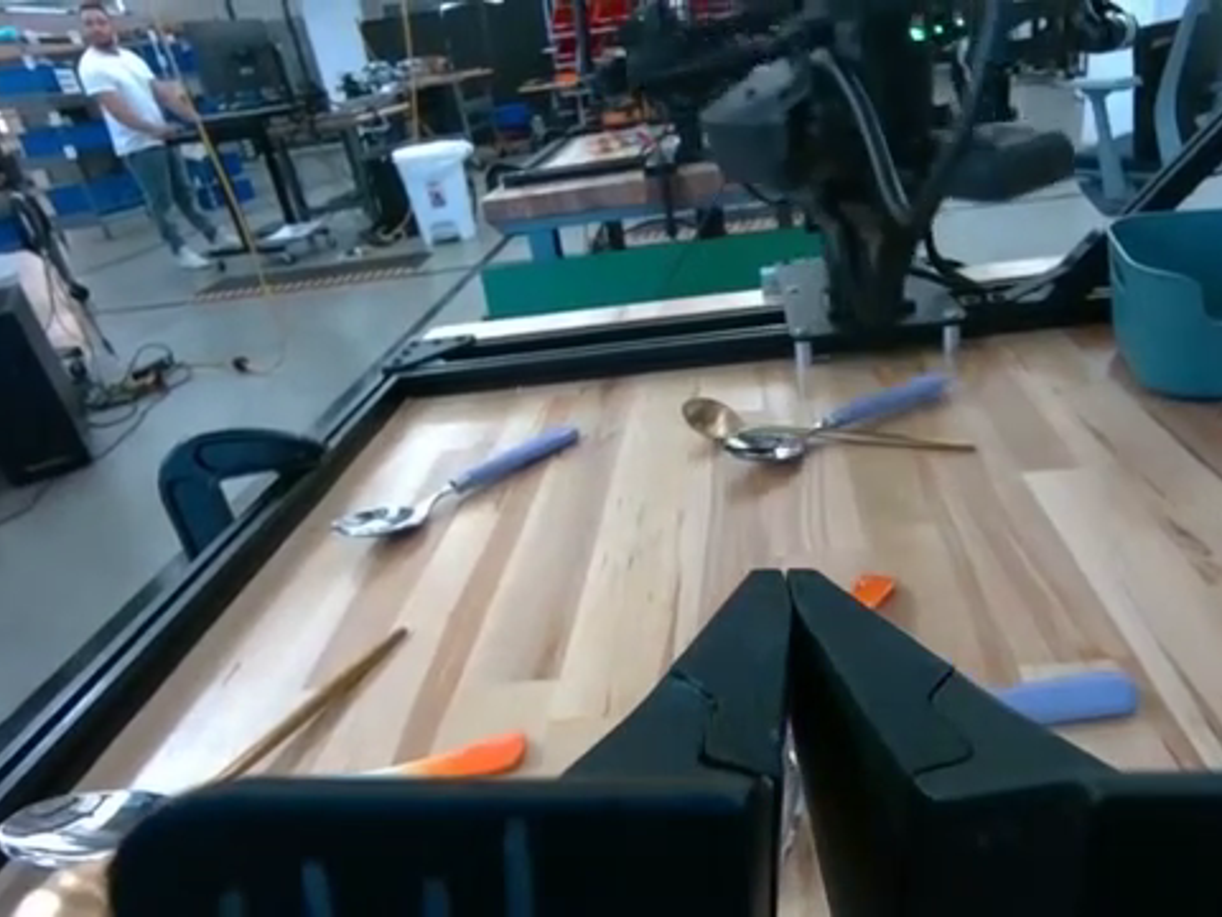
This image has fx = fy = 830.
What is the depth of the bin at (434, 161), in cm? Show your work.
Physical span ≈ 55.6 cm
Edge pixels: (431, 144), (443, 240)
Span in the image = √((443 - 431)² + (240 - 144)²) = 97 px
Depth = focal length · physical span / span in the image = 830 · 55.6 / 97 = 475.8 cm
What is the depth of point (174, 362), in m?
3.90
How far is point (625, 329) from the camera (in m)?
0.69
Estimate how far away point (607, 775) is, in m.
0.06
